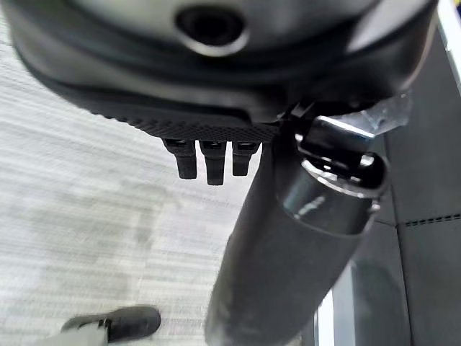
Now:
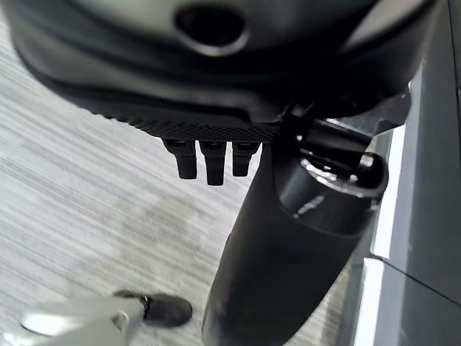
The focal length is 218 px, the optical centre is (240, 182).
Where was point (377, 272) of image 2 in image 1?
hidden
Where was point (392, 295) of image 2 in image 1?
hidden
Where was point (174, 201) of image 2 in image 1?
[112, 208]
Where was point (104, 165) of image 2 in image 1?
[13, 193]
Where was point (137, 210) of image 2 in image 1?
[72, 230]
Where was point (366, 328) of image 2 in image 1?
hidden
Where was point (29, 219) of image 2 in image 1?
out of view
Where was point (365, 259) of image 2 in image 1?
hidden
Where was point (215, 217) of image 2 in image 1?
[162, 210]
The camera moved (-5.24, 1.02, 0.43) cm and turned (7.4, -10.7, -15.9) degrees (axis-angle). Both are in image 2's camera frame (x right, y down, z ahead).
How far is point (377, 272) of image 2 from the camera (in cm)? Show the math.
In image 1: hidden, so can't triangulate
Estimated depth ~ 54.6 cm
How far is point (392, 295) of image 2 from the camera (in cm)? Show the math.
In image 1: hidden, so can't triangulate
Estimated depth ~ 53.3 cm
